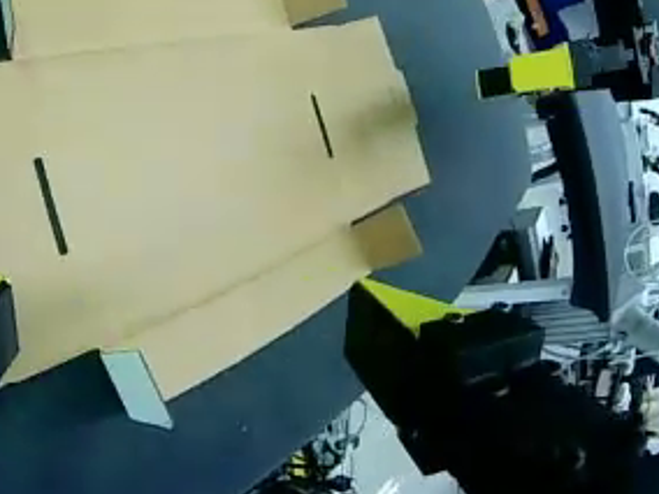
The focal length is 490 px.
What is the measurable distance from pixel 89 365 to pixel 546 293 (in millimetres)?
1519

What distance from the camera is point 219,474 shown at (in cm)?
25.6

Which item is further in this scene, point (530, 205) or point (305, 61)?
point (530, 205)

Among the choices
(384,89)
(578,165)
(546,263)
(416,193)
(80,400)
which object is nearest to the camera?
(80,400)

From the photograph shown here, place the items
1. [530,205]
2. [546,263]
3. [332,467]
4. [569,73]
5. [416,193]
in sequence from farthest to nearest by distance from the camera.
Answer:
1. [530,205]
2. [546,263]
3. [332,467]
4. [416,193]
5. [569,73]

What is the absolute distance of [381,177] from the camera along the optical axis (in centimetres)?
36.9

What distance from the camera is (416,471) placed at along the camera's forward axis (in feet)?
6.306

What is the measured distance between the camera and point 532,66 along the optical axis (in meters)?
0.270

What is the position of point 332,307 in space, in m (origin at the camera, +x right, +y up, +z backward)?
(0.004, -0.040, -0.325)

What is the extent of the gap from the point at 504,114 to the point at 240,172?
478 millimetres

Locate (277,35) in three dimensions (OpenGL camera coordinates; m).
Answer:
(-0.031, 0.136, -0.296)

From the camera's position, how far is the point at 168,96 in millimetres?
232

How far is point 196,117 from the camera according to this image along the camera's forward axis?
24.5cm

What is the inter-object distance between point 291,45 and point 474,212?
289 mm

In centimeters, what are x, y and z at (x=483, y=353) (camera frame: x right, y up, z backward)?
(2.7, -1.9, -8.1)

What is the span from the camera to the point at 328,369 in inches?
12.71

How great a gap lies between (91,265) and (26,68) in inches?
3.73

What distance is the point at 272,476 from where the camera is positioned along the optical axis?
3.793 ft

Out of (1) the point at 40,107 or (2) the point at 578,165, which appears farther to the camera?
(2) the point at 578,165

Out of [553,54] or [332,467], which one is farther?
[332,467]

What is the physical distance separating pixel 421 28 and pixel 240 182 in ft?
0.982

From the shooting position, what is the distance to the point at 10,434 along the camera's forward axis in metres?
0.171

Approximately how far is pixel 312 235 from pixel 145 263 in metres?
0.116
